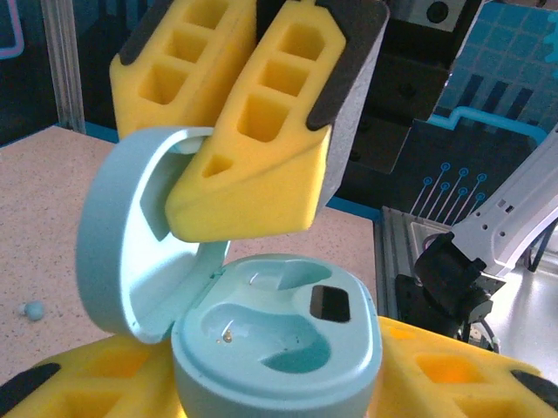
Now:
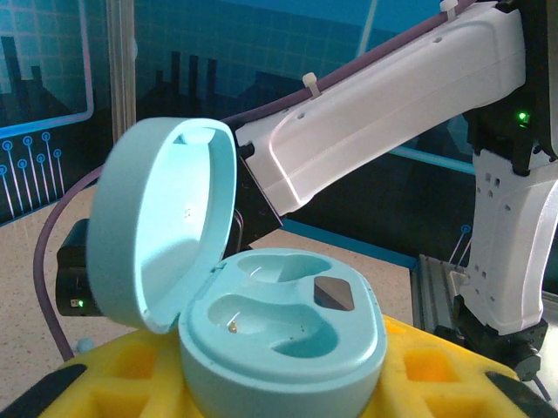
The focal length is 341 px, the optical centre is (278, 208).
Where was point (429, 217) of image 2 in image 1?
[393, 169]
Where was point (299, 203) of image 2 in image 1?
moved
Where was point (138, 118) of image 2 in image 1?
[80, 58]
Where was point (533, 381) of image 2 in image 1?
[481, 324]
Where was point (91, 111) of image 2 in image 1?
[21, 47]
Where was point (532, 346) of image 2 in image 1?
[486, 292]
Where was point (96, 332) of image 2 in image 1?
[46, 294]
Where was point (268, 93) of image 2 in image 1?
hidden
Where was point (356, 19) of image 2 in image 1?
out of view
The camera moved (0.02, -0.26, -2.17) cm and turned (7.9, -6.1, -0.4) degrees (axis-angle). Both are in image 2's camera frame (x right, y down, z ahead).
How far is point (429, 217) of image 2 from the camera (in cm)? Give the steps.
In image 1: (393, 169)
Lens distortion: small
With the camera's turn undone = (393, 169) rotated by (-7.9, 6.1, 0.4) degrees = (434, 217)
Parallax in x = 434 - 429 = 5 px, too small to triangulate
Depth ≈ 68.2 cm
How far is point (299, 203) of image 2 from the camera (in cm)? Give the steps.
In image 1: it moved, so can't triangulate
Depth ≈ 22.0 cm
